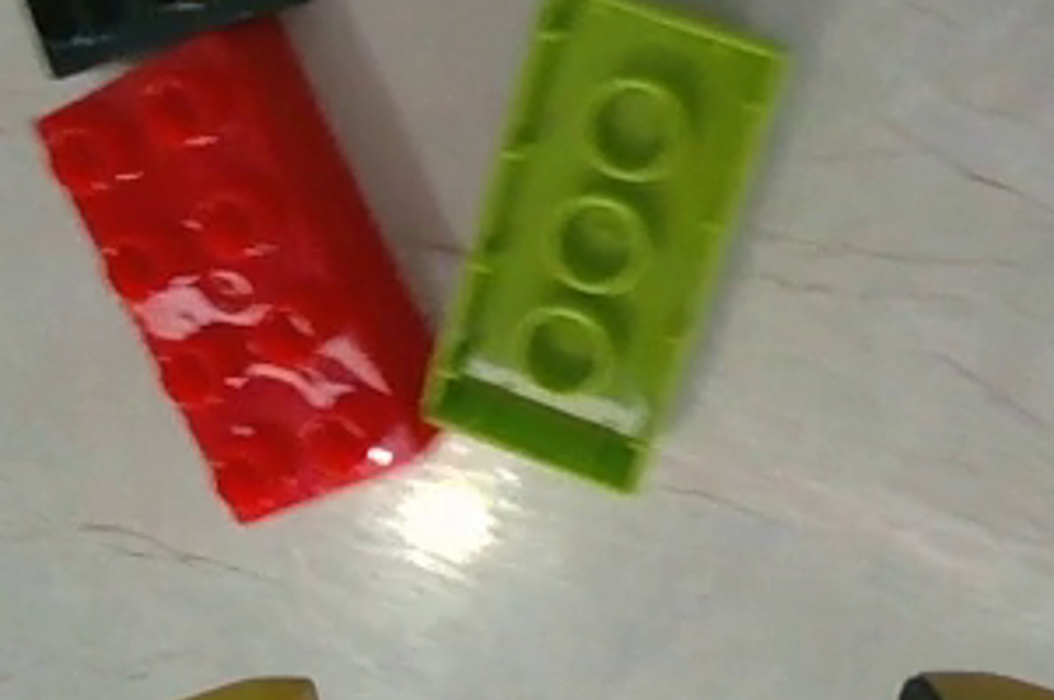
Can you estimate how long the loose red brick at pixel 232,264 is, in inches?
Answer: 2.4
How much is the width of the loose red brick at pixel 232,264, in inches?
Answer: 1.4
Estimate the distance between the camera and the loose green brick at pixel 607,229. Report lengths in inches.
Answer: 7.1
How far away from the viewer does the loose red brick at pixel 232,264 sit, in inches?
Answer: 7.2
